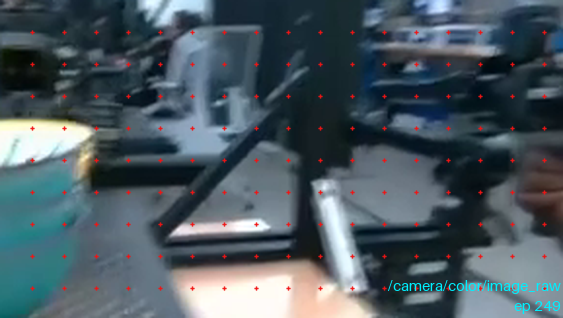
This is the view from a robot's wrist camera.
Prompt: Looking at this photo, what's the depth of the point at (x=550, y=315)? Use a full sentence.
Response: The point at (x=550, y=315) is at a depth of 101.9 in.

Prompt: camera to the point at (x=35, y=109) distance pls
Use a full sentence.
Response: The estimated depth of the point at (x=35, y=109) from the camera is 20.9 in.

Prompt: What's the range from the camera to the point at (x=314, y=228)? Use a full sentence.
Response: The point at (x=314, y=228) appears at a camera distance of 31.6 in.

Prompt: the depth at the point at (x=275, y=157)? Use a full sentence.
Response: In camera coordinates, the point at (x=275, y=157) has a depth of 35.7 in.

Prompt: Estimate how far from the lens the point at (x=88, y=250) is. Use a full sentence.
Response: Looking through the camera, the point at (x=88, y=250) is about 13.9 in away.

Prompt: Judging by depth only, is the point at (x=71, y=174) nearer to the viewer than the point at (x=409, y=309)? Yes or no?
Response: yes

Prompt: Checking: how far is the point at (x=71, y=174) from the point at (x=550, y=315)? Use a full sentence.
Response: Measured point to point, the point at (x=71, y=174) and the point at (x=550, y=315) are 105.0 in apart.

